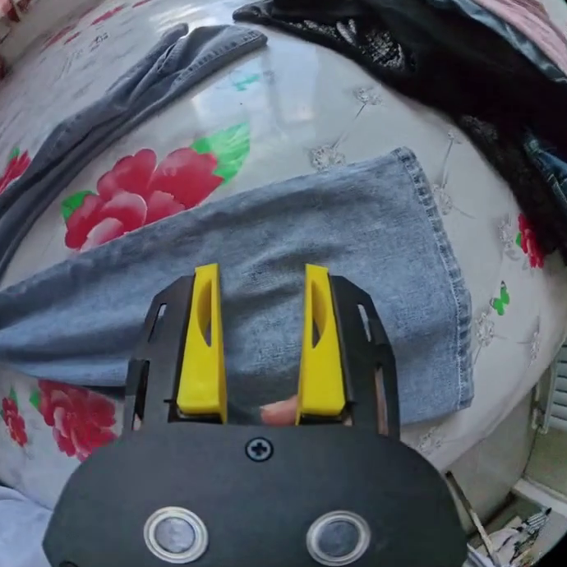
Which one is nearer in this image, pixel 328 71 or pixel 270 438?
pixel 270 438

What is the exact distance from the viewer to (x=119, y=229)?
0.201m

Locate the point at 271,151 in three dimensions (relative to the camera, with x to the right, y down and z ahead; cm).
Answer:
(-0.9, -13.6, 21.5)

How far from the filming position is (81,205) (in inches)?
8.11

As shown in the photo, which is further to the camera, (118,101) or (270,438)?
(118,101)

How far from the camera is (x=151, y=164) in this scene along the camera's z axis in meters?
0.211

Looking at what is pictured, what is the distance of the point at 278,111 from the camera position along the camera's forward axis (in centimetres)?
22.3

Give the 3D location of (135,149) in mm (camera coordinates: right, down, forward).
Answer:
(-177, -165, 215)

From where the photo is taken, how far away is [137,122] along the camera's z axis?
0.218 metres

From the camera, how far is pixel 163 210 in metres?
0.204

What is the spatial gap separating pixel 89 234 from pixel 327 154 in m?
0.282

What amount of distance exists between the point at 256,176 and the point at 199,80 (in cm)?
19.6

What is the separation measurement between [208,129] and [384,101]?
0.748 feet

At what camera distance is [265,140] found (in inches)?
8.55

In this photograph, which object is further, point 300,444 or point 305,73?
point 305,73

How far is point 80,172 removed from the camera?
21.2 cm

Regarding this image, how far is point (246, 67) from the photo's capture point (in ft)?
0.767

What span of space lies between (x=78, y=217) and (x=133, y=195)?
0.089 meters

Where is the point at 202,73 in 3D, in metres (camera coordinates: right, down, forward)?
(-0.103, -0.293, 0.226)

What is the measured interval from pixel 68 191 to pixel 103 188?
0.076 meters

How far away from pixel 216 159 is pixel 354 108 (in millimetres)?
179
